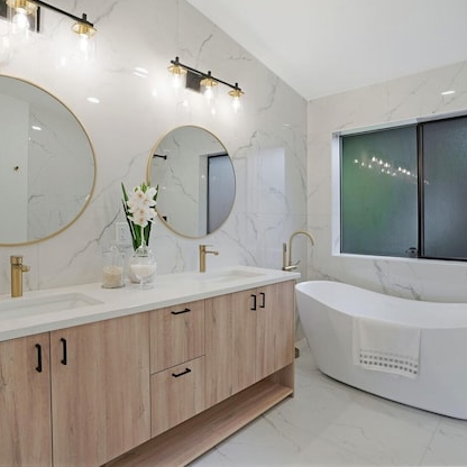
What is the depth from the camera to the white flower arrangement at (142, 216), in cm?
185.6
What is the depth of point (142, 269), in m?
1.878
